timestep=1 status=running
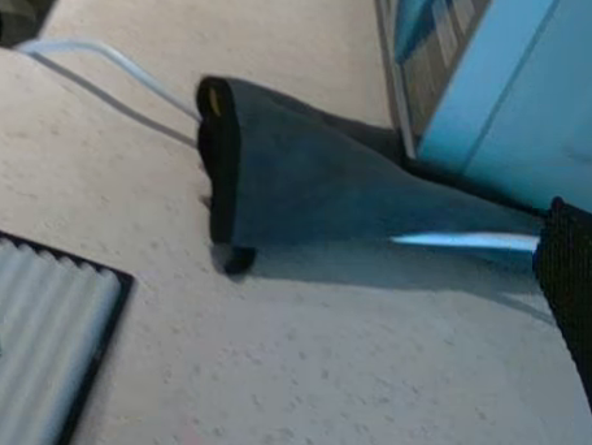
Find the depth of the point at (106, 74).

Depth: 507mm.

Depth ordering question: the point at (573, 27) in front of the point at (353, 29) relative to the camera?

Yes.

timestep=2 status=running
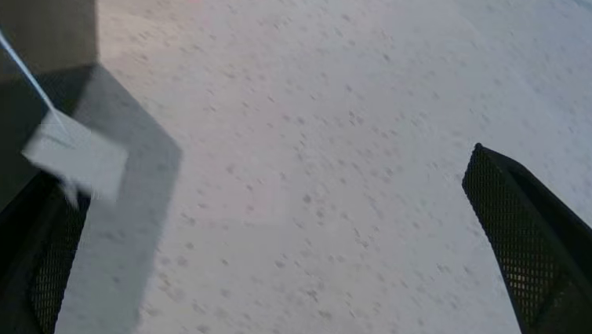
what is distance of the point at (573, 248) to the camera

Around 92mm.

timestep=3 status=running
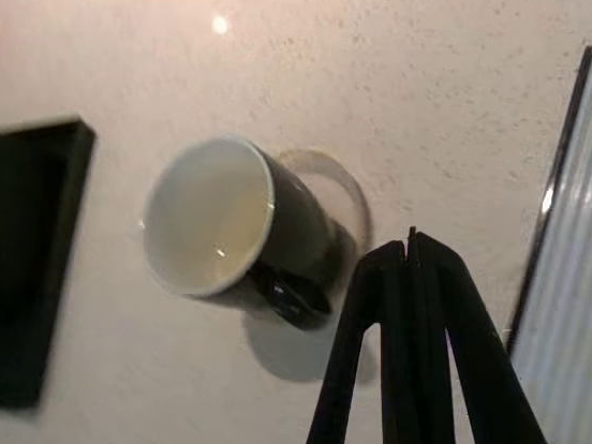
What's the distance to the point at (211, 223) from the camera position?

Looks like 387mm.

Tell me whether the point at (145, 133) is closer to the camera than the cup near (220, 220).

No.

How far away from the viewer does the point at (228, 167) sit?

382mm, roughly.

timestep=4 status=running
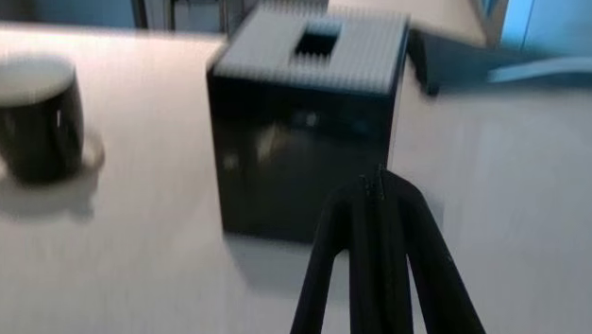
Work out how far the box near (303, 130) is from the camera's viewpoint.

Roughly 431mm.

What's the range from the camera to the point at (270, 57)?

It's about 432mm away.

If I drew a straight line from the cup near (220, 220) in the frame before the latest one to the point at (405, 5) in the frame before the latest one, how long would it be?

Roughly 195mm.

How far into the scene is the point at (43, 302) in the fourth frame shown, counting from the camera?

The camera is 444mm from the point at (43, 302) in the fourth frame shown.

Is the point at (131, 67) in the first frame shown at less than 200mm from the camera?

No.

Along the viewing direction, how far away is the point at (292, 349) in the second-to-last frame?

428mm, roughly.

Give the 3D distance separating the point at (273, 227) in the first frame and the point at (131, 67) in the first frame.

My estimate is 146mm.

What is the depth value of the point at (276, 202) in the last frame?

Roughly 472mm.

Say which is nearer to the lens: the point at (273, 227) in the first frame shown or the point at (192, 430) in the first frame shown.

That would be the point at (192, 430) in the first frame shown.

